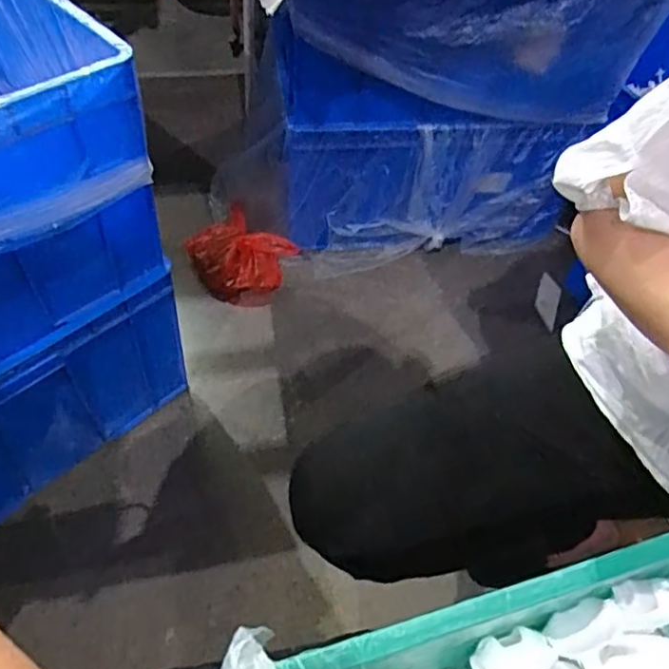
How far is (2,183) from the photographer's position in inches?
24.27

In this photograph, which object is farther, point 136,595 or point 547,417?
point 136,595

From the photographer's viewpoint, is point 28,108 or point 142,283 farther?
point 142,283

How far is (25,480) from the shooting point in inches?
41.32

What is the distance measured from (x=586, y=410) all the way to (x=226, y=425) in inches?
30.58

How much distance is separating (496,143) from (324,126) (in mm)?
362

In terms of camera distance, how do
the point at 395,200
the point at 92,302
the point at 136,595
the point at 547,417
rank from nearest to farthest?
1. the point at 547,417
2. the point at 92,302
3. the point at 136,595
4. the point at 395,200

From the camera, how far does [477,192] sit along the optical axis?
1.34 meters

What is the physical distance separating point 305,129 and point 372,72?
0.605 ft

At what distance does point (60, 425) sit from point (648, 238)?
0.93 m

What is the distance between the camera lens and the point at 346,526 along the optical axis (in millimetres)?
577

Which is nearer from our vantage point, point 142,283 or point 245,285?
point 142,283

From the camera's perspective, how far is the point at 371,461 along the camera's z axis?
58.1 centimetres

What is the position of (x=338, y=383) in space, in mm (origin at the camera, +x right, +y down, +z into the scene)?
(8, 98, 1274)

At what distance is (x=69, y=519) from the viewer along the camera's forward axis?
1.07 meters

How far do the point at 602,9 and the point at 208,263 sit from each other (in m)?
0.90

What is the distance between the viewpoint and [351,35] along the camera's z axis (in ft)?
3.22

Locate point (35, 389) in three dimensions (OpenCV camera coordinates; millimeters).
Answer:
(-443, 78, 894)

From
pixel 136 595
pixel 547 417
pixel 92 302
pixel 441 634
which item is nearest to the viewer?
pixel 441 634

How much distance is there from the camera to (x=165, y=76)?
1846mm

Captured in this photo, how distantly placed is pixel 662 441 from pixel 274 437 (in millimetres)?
777

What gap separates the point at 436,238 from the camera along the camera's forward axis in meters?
1.43

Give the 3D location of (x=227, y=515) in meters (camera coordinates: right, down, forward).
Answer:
(-0.188, 0.312, 1.088)
